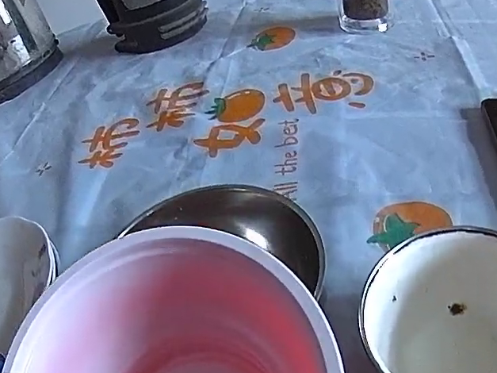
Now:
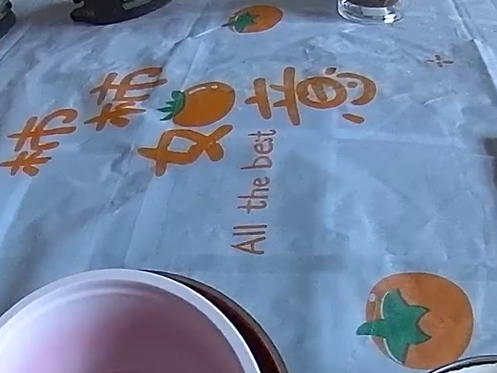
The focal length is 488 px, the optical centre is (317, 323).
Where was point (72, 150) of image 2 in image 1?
[139, 146]
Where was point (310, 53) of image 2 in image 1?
[320, 61]
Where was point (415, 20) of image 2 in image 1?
[403, 26]
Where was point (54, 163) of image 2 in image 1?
[125, 157]
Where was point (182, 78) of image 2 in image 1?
[221, 88]
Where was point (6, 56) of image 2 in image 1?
[63, 83]
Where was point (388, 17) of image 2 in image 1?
[381, 26]
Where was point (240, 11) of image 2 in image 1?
[260, 33]
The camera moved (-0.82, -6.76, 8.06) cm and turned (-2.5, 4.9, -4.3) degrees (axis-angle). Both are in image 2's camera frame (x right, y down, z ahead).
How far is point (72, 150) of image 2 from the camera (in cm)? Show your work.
Same point in image 1: (139, 146)
Lens distortion: too large to triangulate
Depth ~ 29.9 cm
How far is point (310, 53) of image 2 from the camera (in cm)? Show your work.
Same point in image 1: (320, 61)
Lens distortion: too large to triangulate
Depth ~ 34.8 cm
